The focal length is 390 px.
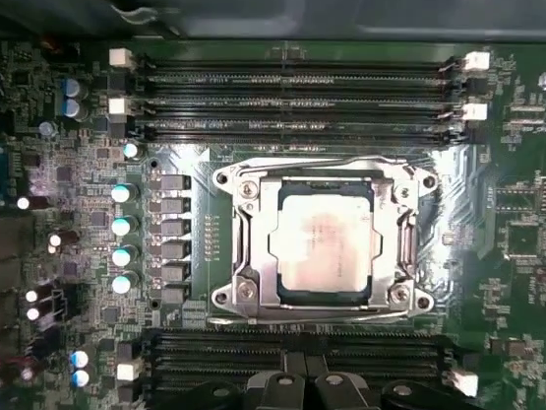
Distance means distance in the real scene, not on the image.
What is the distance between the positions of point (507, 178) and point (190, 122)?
0.149 meters

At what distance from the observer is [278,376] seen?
111 millimetres

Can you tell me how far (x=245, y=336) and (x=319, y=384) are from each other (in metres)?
0.080

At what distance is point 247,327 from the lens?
0.186 meters

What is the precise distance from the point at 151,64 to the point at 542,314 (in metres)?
0.217

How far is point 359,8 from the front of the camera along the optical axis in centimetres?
14.9

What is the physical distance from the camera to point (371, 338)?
0.598 feet

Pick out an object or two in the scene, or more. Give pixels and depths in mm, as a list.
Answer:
- cpu [322,240]: 174 mm

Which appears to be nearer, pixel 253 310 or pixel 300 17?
pixel 300 17

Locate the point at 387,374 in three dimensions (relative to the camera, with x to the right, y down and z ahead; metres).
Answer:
(0.054, 0.079, 0.181)

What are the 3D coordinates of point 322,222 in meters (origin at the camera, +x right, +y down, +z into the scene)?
(0.022, 0.008, 0.174)

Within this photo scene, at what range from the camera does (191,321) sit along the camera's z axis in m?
0.187

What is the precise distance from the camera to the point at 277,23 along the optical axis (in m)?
0.168

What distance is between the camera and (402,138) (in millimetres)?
176

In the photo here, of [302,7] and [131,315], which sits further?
[131,315]

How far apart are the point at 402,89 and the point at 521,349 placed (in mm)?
134

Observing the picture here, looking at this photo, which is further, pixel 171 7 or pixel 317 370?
pixel 171 7

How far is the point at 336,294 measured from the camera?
18.1 cm
